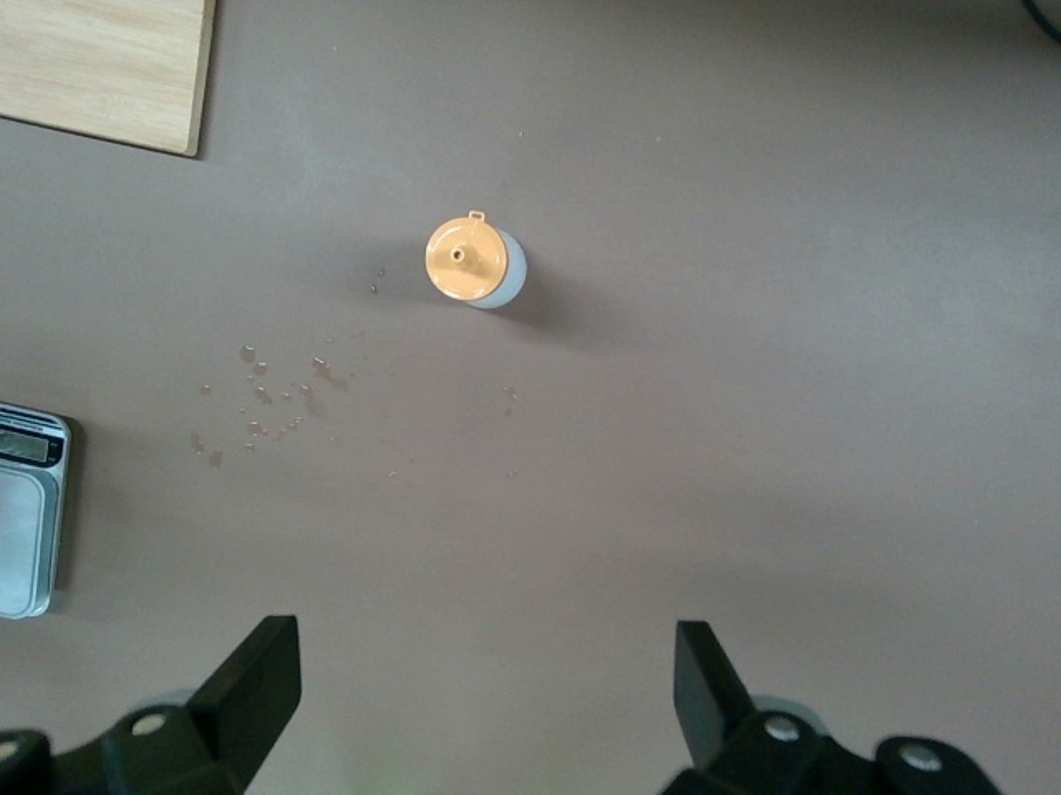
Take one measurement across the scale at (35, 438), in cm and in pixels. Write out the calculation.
True size ≈ 19.6 cm
Edge pixels: (35, 411), (35, 615)
Size in pixels = 615 - 411 = 204 px
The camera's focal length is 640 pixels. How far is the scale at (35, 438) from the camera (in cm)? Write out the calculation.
Depth = focal length · true size / size in pixels = 640 · 19.6 / 204 = 61.5 cm
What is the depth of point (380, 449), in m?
0.602
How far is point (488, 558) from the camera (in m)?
0.615
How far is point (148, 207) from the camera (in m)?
0.572
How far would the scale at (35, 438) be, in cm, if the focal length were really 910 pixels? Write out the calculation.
Depth = focal length · true size / size in pixels = 910 · 19.6 / 204 = 87.4 cm
